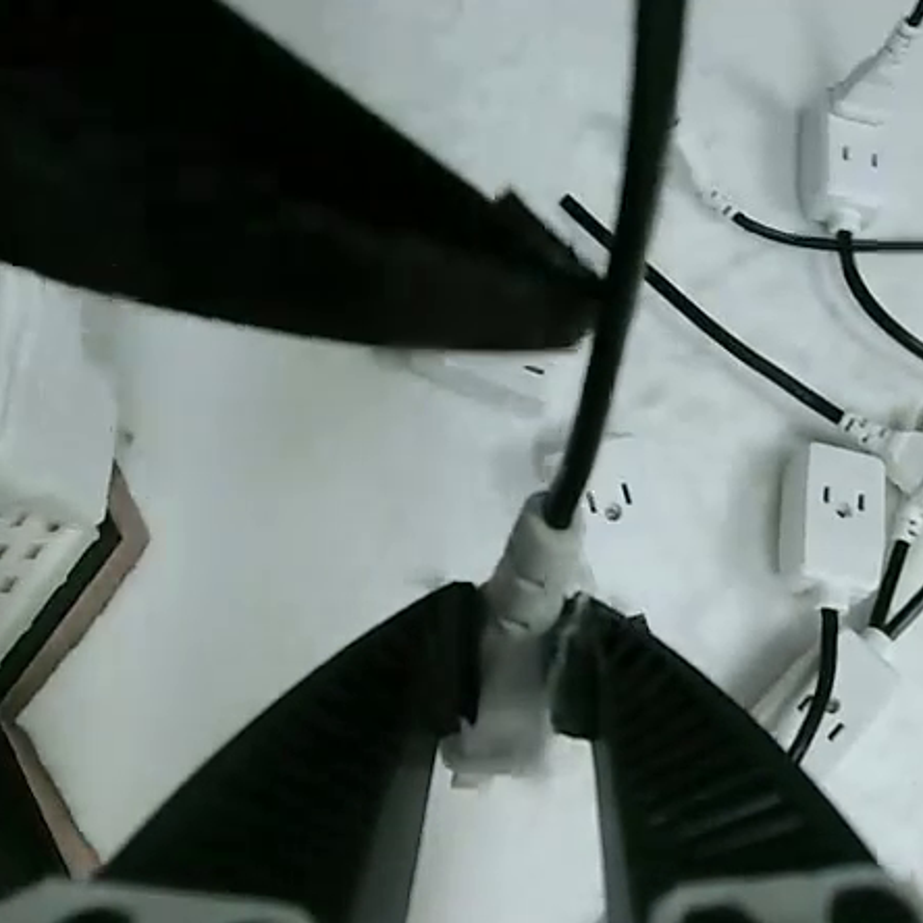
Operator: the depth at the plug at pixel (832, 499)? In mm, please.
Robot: 309 mm
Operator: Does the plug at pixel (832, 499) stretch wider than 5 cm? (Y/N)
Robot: N
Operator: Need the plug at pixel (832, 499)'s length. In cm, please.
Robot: 5.5 cm
